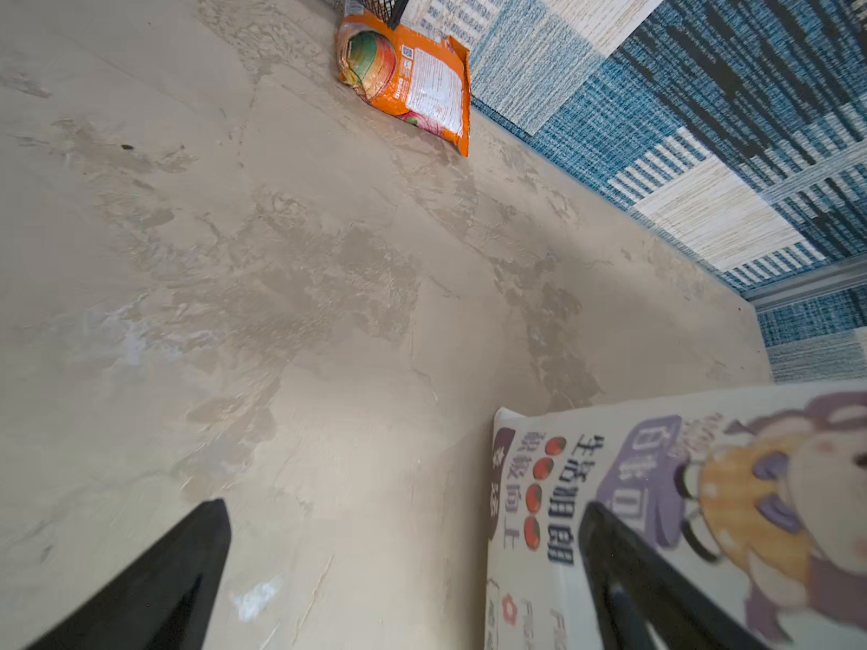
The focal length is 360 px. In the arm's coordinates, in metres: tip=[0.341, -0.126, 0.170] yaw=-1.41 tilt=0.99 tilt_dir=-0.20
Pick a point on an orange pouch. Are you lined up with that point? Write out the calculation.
Orange pouch: at (406, 73)
Going straight down, the gripper lands at: (278, 507)
Error right in the picture ~ 0.061 m
Error up in the picture ~ 0.339 m
Picture right, in the arm's axes = (cos(yaw), sin(yaw)) = (cos(-1.41), sin(-1.41)) = (0.160, -0.987)
Picture up, in the arm's axes = (-sin(yaw), cos(yaw)) = (0.987, 0.160)
Move = error right * picture right + error up * picture up = 0.061 * (0.160, -0.987) + 0.339 * (0.987, 0.160) = (0.344, -0.006) m
Target = tip + move = (0.341, -0.126) + (0.344, -0.006) = (0.685, -0.132) m
Distance to move = sqrt(0.344**2 + (-0.006)**2) = 0.344 m
Lined up (within 0.02 m)? 0.344 >= 0.02, so no
